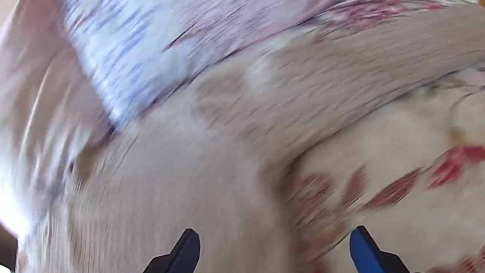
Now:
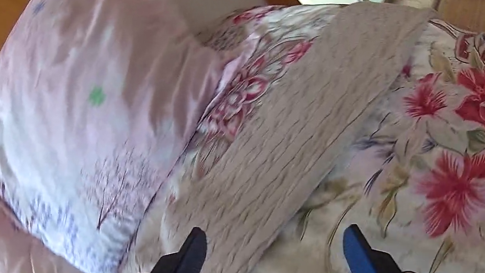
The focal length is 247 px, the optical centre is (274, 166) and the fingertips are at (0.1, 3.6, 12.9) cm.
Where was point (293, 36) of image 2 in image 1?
out of view
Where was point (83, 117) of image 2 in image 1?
out of view
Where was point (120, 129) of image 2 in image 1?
out of view
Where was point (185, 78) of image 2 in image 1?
out of view
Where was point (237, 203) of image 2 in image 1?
[370, 61]
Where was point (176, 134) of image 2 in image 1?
[306, 5]
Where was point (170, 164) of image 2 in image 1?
[281, 26]
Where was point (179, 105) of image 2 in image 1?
out of view
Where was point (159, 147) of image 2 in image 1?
[286, 5]
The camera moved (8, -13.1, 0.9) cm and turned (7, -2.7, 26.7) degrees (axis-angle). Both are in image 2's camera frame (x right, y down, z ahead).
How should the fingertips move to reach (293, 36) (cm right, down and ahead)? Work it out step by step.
Match in image 1: out of view, so can't triangulate
Depth ≈ 23.6 cm
Right of the camera ≈ 2.0 cm
Down from the camera ≈ -13.8 cm
From the fingertips = (right, down, depth) − fingertips = (2.0, -13.8, 23.6) − (0.1, 3.6, 12.9) = (1.9, -17.4, 10.7) cm
Is that point where the fingertips would close? no
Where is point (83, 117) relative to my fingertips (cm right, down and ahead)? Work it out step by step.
Match in image 1: out of view, so can't triangulate
Depth ≈ 22.2 cm
Right of the camera ≈ -22.5 cm
Down from the camera ≈ -5.7 cm
From the fingertips = (right, down, depth) − fingertips = (-22.5, -5.7, 22.2) − (0.1, 3.6, 12.9) = (-22.6, -9.3, 9.3) cm
Is that point where the fingertips would close? no
